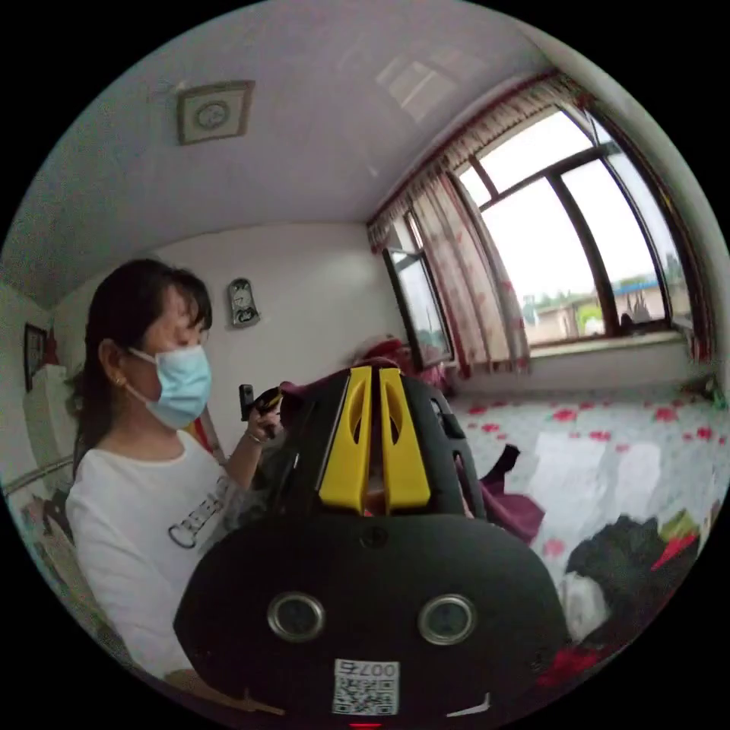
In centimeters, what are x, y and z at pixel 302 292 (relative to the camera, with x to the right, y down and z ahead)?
(-79.3, -101.1, 249.2)

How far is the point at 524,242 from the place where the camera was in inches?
58.83

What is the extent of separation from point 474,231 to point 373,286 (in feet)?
5.089

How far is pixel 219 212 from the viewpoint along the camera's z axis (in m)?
1.678

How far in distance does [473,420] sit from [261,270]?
9.422 ft

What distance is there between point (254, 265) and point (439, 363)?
2649 millimetres

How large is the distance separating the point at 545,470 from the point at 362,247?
329.5cm

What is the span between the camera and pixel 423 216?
2.198 meters

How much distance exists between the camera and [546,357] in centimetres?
159.3

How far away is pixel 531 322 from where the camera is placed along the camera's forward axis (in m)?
1.723

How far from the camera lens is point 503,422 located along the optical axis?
1558mm

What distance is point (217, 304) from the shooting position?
2054 mm

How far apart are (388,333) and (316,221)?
1934 millimetres

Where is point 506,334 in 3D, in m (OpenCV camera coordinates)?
(1.385, -0.387, 1.827)

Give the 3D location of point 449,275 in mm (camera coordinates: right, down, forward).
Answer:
(975, -1144, 2245)

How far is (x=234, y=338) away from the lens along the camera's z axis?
7.091 feet

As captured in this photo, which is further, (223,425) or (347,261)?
(347,261)

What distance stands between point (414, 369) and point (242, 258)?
2544 millimetres

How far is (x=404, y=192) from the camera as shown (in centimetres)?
215.1

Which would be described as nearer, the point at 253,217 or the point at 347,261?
the point at 253,217
